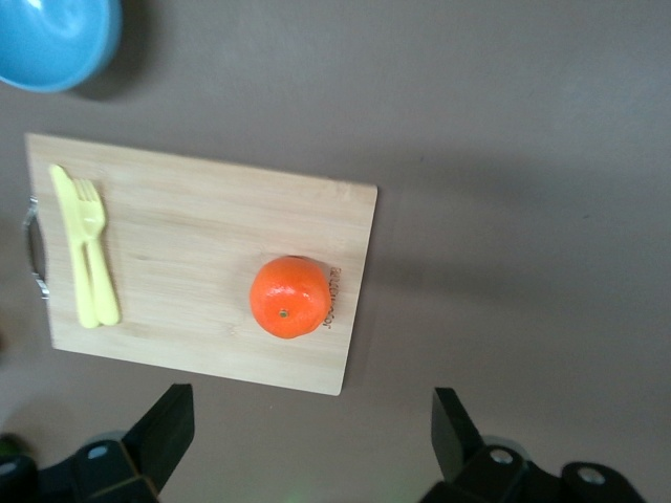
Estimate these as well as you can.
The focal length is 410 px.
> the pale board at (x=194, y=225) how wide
I'd say 12.8 inches.
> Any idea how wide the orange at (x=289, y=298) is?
I'd say 2.8 inches.
